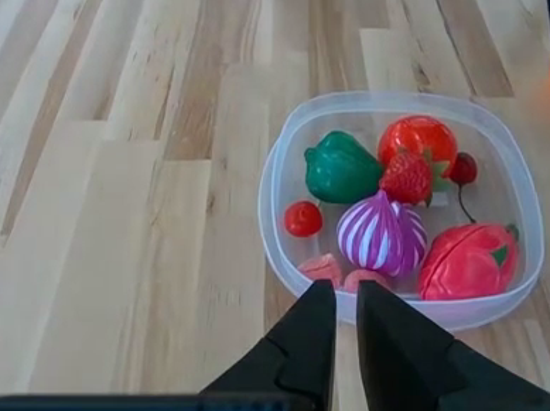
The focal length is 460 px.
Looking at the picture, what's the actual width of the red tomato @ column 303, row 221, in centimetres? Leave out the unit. 2.6
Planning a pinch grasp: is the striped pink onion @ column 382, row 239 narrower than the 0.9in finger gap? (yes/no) no
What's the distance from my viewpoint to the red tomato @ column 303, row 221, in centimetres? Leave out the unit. 31.7
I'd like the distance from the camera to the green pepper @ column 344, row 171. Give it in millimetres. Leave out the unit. 307
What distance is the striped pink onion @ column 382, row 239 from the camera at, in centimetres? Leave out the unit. 28.0
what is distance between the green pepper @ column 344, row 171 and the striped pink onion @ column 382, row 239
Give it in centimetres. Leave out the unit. 5.7
